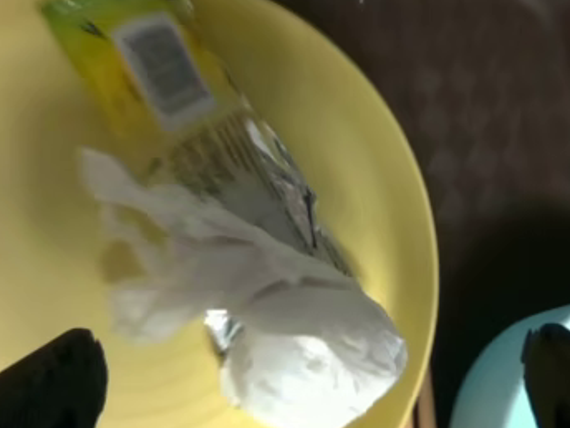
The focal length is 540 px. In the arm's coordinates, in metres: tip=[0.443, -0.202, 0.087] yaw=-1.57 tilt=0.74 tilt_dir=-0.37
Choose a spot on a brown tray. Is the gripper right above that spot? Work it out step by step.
Brown tray: at (463, 17)
Going straight down, the gripper lands at: (251, 334)
Error right in the image ≈ 0.094 m
Error up in the image ≈ 0.123 m
Image right, in the arm's axes = (cos(yaw), sin(yaw)) = (cos(-1.57), sin(-1.57)) = (0.001, -1.000)
Image up, in the arm's axes = (-sin(yaw), cos(yaw)) = (1.000, 0.001)
Move = error right × image right + error up × image up = 0.094 × (0.001, -1.000) + 0.123 × (1.000, 0.001) = (0.123, -0.094) m
Target = tip + move = (0.443, -0.202) + (0.123, -0.094) = (0.566, -0.296) m
Length of the move = √(0.123² + (-0.094)²) = 0.155 m
Lined up (within 0.02 m)? 0.155 ≥ 0.02, so no
